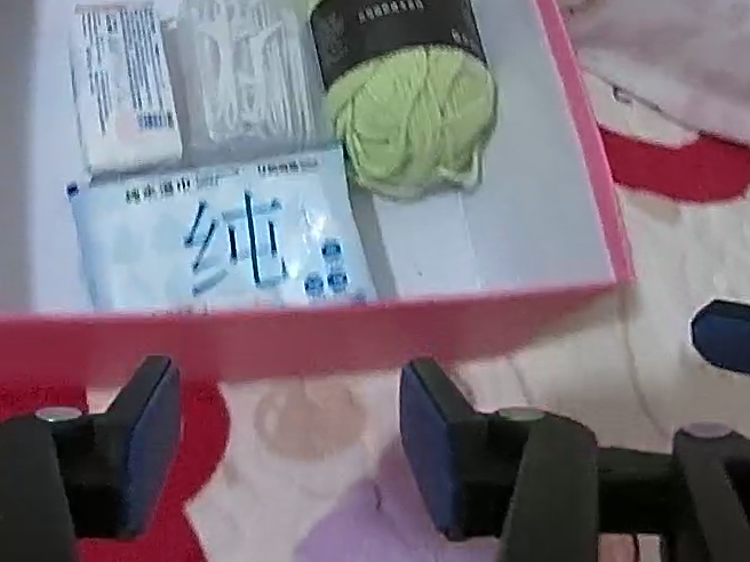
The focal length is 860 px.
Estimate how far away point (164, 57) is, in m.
0.381
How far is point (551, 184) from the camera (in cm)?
34.1
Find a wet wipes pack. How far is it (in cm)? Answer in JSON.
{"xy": [224, 250], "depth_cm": 34.6}
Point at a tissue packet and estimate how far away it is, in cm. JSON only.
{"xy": [126, 82], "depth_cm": 36.9}
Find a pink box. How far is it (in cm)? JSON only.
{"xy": [88, 345], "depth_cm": 26.1}
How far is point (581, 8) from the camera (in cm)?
43.5
